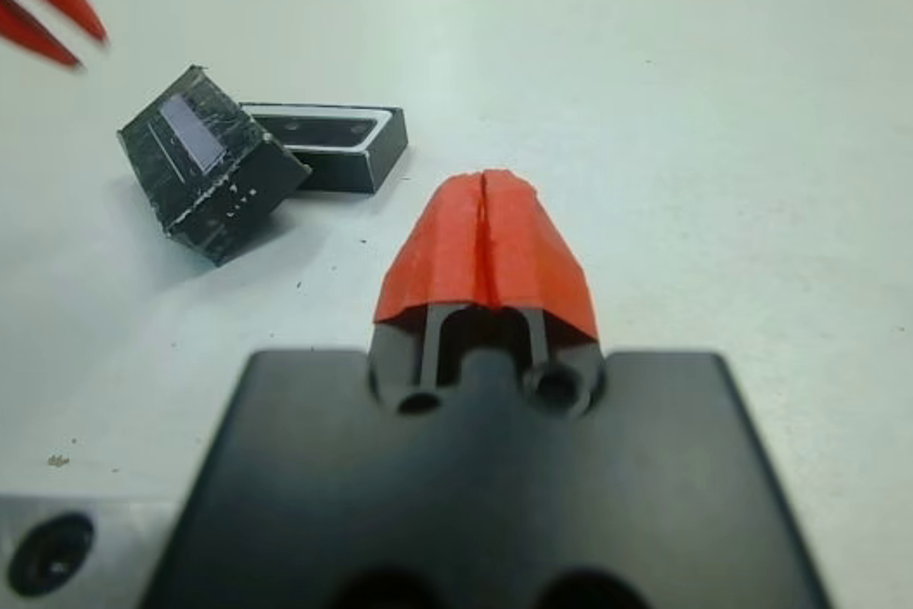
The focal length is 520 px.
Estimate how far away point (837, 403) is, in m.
0.143
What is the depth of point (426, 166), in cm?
25.5
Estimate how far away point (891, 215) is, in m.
0.200
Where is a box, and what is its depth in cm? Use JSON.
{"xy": [213, 173], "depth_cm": 20.3}
